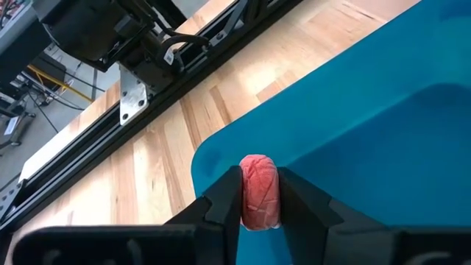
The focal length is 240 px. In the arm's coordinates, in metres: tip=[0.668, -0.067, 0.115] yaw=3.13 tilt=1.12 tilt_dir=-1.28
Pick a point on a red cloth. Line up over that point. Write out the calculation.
Red cloth: pixel (260, 199)
Spot straight below the gripper: (259, 176)
Offset right in the image: about 0.003 m
Offset up in the image: about -0.015 m
Image right, in the arm's axes = (cos(yaw), sin(yaw)) = (cos(3.13), sin(3.13)) = (-1.000, 0.012)
Image up, in the arm's axes = (-sin(yaw), cos(yaw)) = (-0.012, -1.000)
Move = offset right * image right + offset up * image up = 0.003 * (-1.000, 0.012) + (-0.015) * (-0.012, -1.000) = (-0.003, 0.015) m
Target = tip + move = (0.668, -0.067) + (-0.003, 0.015) = (0.665, -0.052) m
Length of the move = sqrt((-0.003)^2 + 0.015^2) = 0.015 m
Already lined up (within 0.02 m)? 0.015 < 0.02, so yes
